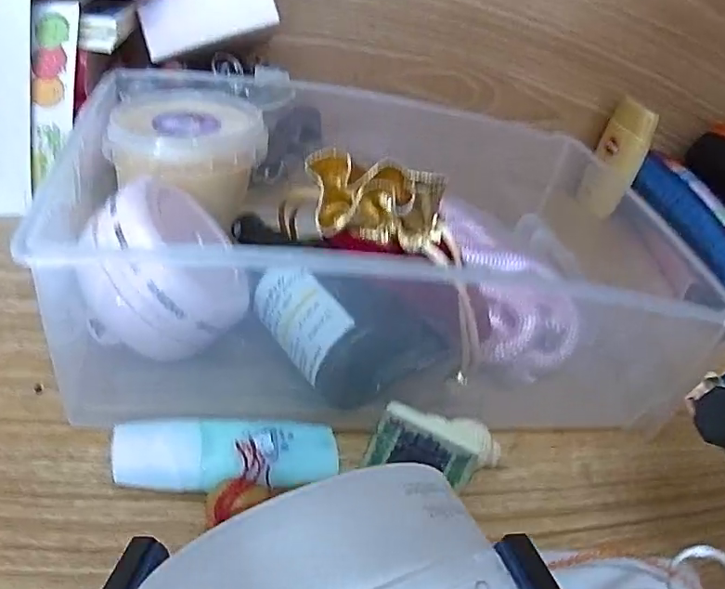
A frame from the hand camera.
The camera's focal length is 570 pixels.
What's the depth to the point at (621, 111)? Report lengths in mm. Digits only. 410
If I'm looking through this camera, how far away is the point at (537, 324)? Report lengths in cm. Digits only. 17.9
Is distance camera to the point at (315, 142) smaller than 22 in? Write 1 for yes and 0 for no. 1
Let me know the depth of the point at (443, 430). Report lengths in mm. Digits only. 180
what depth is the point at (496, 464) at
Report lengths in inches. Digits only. 8.0
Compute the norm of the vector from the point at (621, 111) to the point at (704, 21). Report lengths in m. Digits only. 0.133
